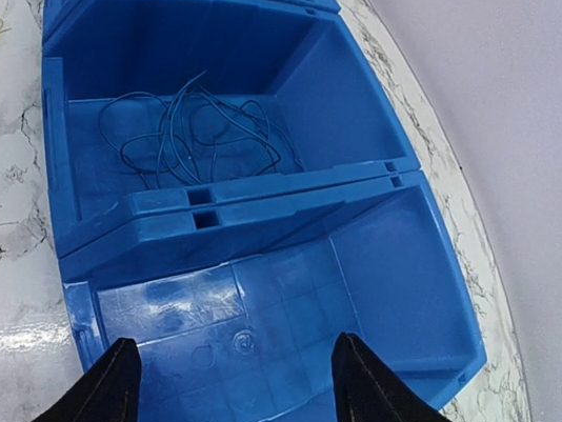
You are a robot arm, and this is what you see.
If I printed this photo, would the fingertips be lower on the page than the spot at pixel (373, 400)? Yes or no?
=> no
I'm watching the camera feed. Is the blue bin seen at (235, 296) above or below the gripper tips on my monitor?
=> above
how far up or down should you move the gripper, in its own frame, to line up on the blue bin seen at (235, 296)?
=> 10.7 cm down
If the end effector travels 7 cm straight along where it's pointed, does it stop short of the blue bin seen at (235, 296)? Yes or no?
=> yes
